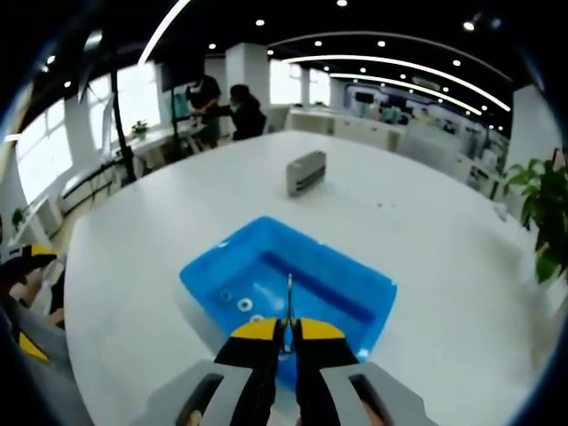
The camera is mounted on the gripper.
Tell me how far it is between the surface at column 201, row 353 and the blue container @ column 355, row 287. Answer in meters. Digits only.
0.171
Let me know whether the blue container @ column 355, row 287 is farther from the camera than 0.3 m.
nope
depth from camera for the surface at column 358, row 127
Answer in meters. Digits only.
2.097
Distance from camera to the surface at column 201, row 353: does it exceed 0.09 m?
yep
Guess how far the surface at column 394, row 116 is from the lens. Answer in meters. Digits only.
3.664
Need depth of the surface at column 197, row 169 from the camera. Answer in meters. Digits only.
0.528
I'd like the distance from the camera to the surface at column 356, row 221. Answer in meters. Digits only.
0.313
